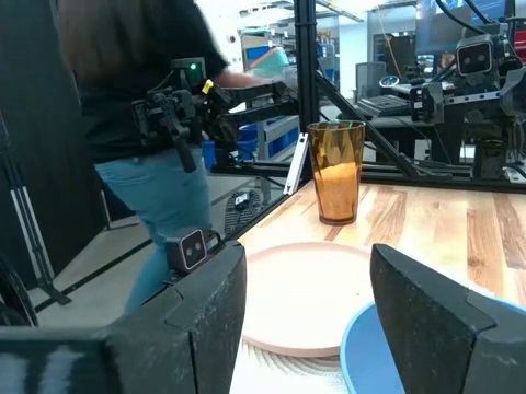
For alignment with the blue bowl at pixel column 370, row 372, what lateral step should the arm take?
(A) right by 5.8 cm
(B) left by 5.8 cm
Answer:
A
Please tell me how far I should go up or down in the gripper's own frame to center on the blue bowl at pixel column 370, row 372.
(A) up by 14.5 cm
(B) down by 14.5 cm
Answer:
B
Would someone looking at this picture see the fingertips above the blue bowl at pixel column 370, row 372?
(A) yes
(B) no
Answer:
A
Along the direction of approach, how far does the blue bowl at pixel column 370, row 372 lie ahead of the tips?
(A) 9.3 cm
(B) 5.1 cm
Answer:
A
